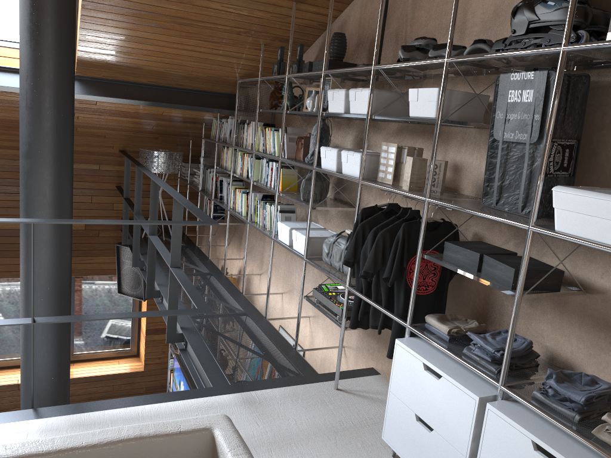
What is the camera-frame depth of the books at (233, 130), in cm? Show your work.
Edge pixels: (234, 118), (233, 144)
Physical size parallel to the image plane ~ 25.1 cm
Size in the image = sqrt((234 - 233)**2 + (144 - 118)**2) = 26 px
Focal length ~ 530 px
Depth = focal length * physical size / size in the image = 530 * 25.1 / 26 = 511.7 cm
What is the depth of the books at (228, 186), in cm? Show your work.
Edge pixels: (231, 179), (224, 203)
Physical size parallel to the image plane ~ 24.6 cm
Size in the image = sqrt((231 - 224)**2 + (203 - 179)**2) = 25 px
Depth = focal length * physical size / size in the image = 530 * 24.6 / 25 = 521.5 cm
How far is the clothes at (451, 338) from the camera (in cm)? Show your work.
Edge pixels: (425, 327), (472, 340)
Physical size parallel to the image plane ~ 21.2 cm
Size in the image = sqrt((472 - 425)**2 + (340 - 327)**2) = 49 px
Depth = focal length * physical size / size in the image = 530 * 21.2 / 49 = 229.3 cm
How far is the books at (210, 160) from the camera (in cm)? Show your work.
Edge pixels: (203, 160), (219, 161)
Physical size parallel to the image plane ~ 18.2 cm
Size in the image = sqrt((219 - 203)**2 + (161 - 160)**2) = 16 px
Depth = focal length * physical size / size in the image = 530 * 18.2 / 16 = 602.9 cm
